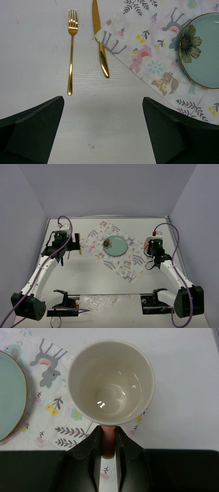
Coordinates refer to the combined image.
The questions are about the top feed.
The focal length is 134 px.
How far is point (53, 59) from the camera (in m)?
0.333
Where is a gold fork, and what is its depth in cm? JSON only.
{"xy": [71, 51], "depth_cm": 33.5}
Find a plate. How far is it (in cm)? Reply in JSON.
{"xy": [201, 51], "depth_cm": 35.3}
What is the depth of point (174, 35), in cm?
35.3
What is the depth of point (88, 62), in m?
0.338
